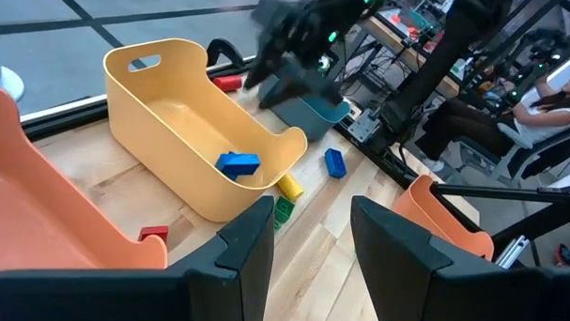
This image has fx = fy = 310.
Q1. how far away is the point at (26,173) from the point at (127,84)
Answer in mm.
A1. 179

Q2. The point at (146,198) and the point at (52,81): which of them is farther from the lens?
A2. point at (52,81)

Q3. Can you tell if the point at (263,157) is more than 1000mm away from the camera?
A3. Nope

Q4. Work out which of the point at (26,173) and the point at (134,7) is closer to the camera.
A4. point at (26,173)

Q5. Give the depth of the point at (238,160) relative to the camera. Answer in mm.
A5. 467

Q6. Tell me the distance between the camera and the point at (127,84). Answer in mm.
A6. 445

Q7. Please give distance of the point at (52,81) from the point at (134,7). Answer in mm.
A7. 1069

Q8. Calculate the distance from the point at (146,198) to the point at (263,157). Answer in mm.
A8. 203

